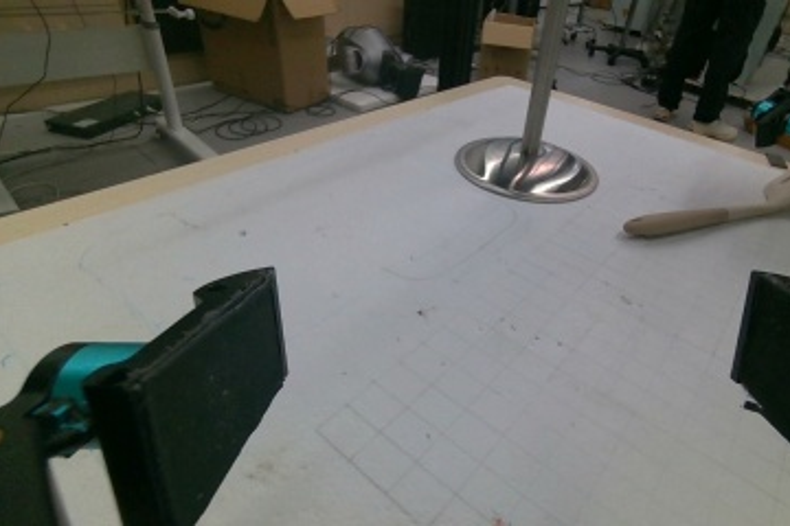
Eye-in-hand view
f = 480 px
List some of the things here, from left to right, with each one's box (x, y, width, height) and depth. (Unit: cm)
black laptop: [44, 92, 118, 46]; 181.5 cm
metal stand: [138, 0, 79, 160]; 178.2 cm
cardboard box: [182, 0, 154, 112]; 205.5 cm
metal stand: [456, 0, 141, 202]; 48.1 cm
cardboard box: [478, 11, 57, 70]; 266.8 cm
metal stand: [586, 0, 64, 68]; 353.4 cm

